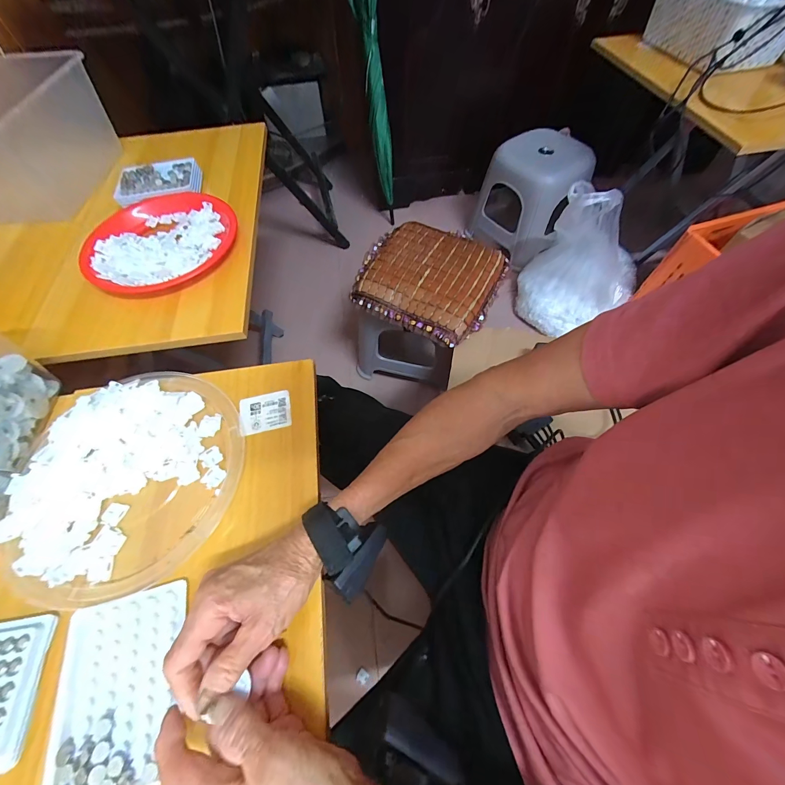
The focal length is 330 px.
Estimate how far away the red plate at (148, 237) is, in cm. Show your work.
Edges: (80, 271), (237, 218)
Physical span ≈ 26.0 cm
Span in pixels = √((237 − 80)² + (271 − 218)²) = 166 px
Distance = focal length × physical span / span in pixels = 330 × 26.0 / 166 = 51.7 cm
